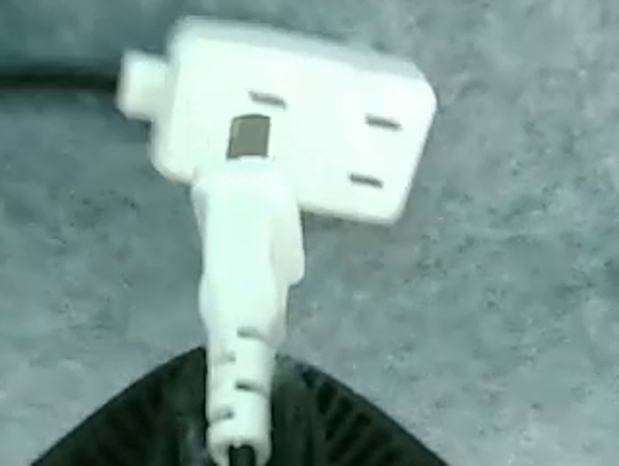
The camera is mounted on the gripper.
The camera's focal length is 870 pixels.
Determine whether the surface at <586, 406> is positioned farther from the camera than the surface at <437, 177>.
yes
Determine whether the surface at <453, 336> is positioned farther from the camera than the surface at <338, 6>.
yes
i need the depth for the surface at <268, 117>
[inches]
6 inches
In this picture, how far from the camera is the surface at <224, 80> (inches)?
6 inches
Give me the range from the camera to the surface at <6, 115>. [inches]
7 inches
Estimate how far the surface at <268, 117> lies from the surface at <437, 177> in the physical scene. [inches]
2 inches
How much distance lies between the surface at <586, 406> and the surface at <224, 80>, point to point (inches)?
5 inches
